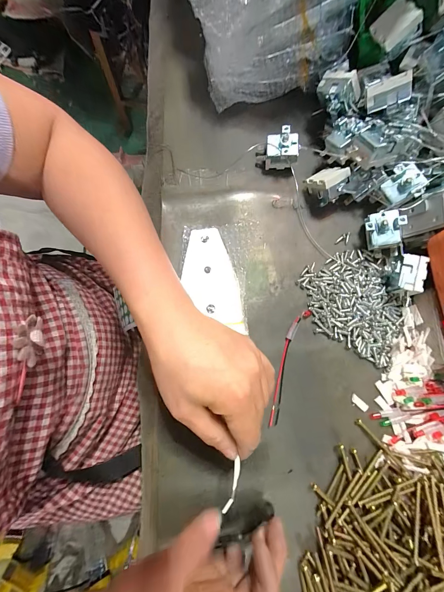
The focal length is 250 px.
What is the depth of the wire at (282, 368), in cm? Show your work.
Edges: (307, 309), (269, 427)
Actual span ≈ 12.4 cm
Apparent span = sqrt((307 - 269)^2 + (427 - 309)^2) = 124 px
Depth = focal length * actual span / apparent span = 250 * 12.4 / 124 = 25.0 cm
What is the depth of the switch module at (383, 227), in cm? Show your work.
Edges: (364, 223), (407, 223)
Actual span ≈ 4.5 cm
Apparent span = 407 - 364 = 43 px
Depth = focal length * actual span / apparent span = 250 * 4.5 / 43 = 26.2 cm
